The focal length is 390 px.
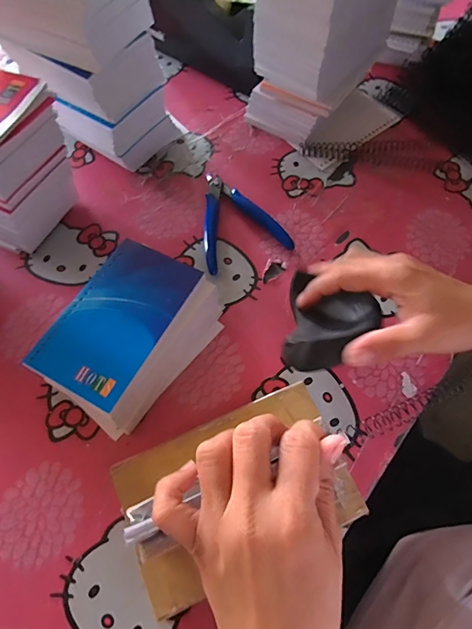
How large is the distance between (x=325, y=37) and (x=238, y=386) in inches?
12.18

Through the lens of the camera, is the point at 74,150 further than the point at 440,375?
Yes

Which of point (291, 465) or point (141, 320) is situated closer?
point (291, 465)

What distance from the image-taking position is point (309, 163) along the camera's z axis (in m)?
0.436

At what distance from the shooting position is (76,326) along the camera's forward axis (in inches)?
11.86

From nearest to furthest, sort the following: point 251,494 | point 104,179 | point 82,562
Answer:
point 251,494, point 82,562, point 104,179

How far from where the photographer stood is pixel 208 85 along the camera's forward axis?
50.0 cm

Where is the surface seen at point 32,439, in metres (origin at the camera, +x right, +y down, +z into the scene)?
(-0.161, 0.099, 0.309)

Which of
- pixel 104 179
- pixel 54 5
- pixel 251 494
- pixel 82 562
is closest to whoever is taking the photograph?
pixel 251 494

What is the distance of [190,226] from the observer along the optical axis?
1.312 feet

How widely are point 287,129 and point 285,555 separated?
412mm

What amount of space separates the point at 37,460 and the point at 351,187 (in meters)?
0.391

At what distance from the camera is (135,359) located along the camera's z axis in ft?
0.948

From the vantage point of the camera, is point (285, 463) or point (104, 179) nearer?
point (285, 463)

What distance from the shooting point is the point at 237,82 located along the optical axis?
1.564 ft

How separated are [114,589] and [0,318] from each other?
0.803 ft

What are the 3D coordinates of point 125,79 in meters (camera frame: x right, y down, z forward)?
(-0.102, -0.218, 0.361)

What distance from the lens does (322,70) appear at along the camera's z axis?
363mm

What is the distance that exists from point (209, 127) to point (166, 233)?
0.531ft

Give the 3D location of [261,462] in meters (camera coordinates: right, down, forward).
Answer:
(0.012, 0.071, 0.189)

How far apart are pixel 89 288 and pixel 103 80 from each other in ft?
0.603

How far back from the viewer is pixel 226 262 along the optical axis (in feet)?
1.252

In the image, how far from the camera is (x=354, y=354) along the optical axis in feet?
0.805
